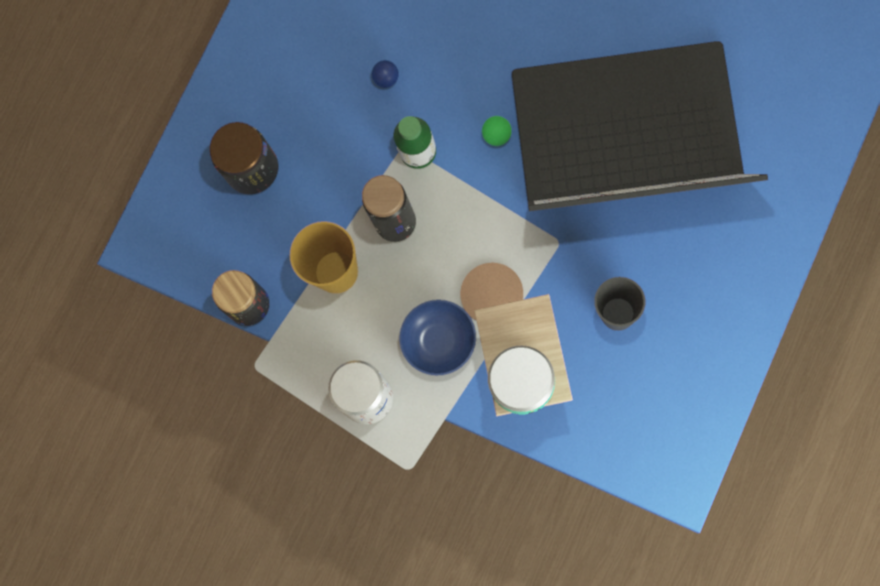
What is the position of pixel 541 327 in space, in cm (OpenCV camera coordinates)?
(13.1, 4.5, 182.3)

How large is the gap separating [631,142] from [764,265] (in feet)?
0.84

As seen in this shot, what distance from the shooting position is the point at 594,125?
2.01 m

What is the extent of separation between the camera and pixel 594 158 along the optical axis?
6.547ft

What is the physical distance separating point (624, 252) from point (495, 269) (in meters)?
0.18

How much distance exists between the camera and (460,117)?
2041 mm

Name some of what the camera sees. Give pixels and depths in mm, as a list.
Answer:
- ball (385, 73): 2024 mm
- cup (620, 302): 1958 mm

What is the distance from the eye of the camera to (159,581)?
8.710ft

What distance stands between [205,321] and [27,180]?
0.48 metres

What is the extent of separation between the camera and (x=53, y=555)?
2684 mm

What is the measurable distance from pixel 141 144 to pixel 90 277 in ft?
0.95

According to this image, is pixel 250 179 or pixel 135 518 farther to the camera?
pixel 135 518

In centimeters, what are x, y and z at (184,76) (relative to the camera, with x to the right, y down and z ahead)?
(-52.0, -44.2, 286.3)

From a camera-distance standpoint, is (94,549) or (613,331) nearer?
(613,331)

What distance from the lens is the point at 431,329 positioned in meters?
1.98

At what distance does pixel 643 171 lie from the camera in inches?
78.15

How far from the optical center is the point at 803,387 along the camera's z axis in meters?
2.62

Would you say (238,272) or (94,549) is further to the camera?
(94,549)
